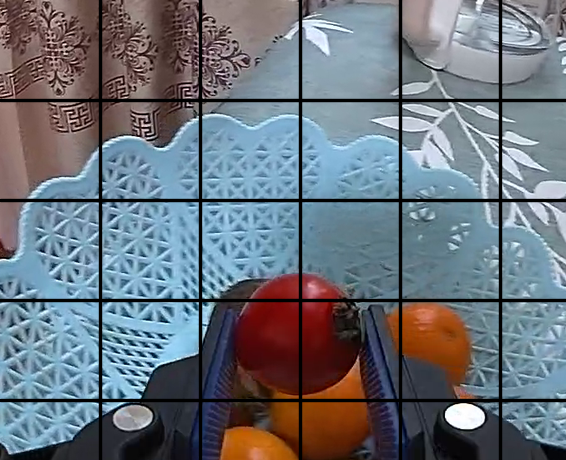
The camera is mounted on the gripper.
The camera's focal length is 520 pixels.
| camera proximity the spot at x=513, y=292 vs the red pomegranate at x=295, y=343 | The red pomegranate at x=295, y=343 |
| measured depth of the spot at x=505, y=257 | 8.2in |
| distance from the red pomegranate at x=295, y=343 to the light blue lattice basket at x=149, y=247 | 4.5in |
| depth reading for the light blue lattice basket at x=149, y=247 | 8.3in |
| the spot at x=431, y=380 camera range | 3.7in |
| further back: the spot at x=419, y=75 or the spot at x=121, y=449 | The spot at x=419, y=75 |
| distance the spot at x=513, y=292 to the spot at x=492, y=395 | 1.8in |
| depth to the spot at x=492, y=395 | 7.3in |
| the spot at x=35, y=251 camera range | 6.5in |
